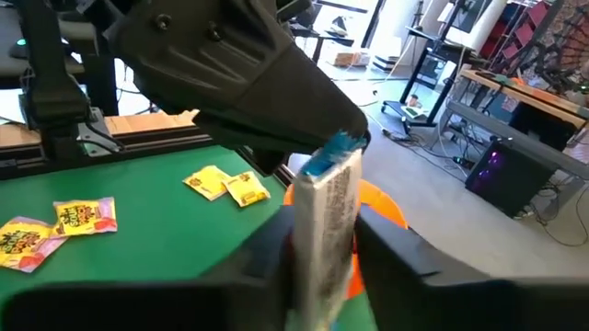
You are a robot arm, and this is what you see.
Q: Which of the surface at <489, 186> and the surface at <323, 122> is at the front, depth-wise?
A: The surface at <323, 122>
Q: Find the distance between the surface at <232, 97> and the camera. Answer in feet.
A: 0.3 feet
Q: Distance of the surface at <523, 138> relative to the surface at <366, 52>, in feet?
A: 10.8 feet
Q: The surface at <523, 138> is how far from the camera, in feet?
A: 8.0 feet
Q: Roughly how far is the surface at <232, 97> from the surface at <323, 122> in the actual scene, in feet?
A: 0.1 feet
